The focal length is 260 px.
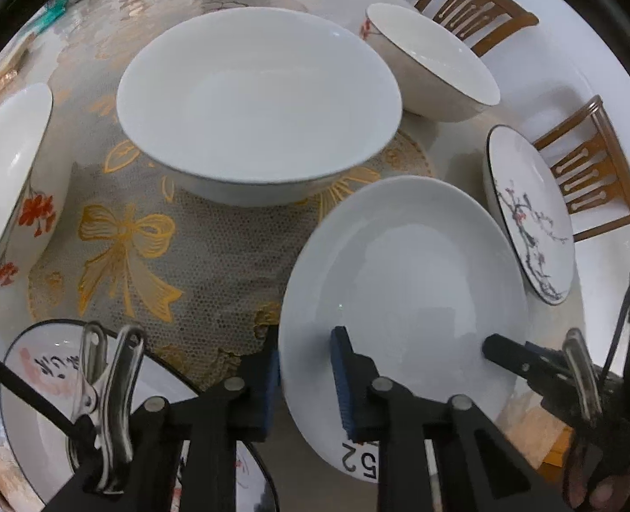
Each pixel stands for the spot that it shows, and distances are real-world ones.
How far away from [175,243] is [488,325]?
202 millimetres

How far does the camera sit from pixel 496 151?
0.189 metres

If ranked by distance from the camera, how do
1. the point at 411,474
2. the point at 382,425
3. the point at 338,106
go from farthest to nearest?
1. the point at 338,106
2. the point at 382,425
3. the point at 411,474

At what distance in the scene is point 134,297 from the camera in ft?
0.372

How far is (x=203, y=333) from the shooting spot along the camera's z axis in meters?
0.120

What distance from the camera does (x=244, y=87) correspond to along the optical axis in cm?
12.0

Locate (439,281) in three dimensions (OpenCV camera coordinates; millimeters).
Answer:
(77, 15, 148)

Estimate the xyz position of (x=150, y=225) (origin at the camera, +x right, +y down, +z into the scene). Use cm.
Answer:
(-9.0, -1.8, 12.3)

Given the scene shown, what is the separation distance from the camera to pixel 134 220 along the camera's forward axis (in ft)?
0.396

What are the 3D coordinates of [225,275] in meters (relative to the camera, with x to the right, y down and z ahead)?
(-0.046, 0.010, 0.129)

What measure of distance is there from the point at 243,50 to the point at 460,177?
0.186 m

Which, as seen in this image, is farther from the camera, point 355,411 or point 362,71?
point 362,71

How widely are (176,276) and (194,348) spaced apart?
3.8 centimetres

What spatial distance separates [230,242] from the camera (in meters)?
0.133

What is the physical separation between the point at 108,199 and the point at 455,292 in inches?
8.76

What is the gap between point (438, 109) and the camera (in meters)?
0.150

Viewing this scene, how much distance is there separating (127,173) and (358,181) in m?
0.145

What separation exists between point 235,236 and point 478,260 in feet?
0.504

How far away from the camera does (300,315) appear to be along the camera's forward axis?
0.110m

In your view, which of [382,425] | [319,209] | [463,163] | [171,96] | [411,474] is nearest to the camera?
[411,474]

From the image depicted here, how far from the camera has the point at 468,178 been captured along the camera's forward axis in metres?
0.193

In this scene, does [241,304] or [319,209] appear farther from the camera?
[319,209]

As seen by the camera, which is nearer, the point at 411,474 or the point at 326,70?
the point at 411,474
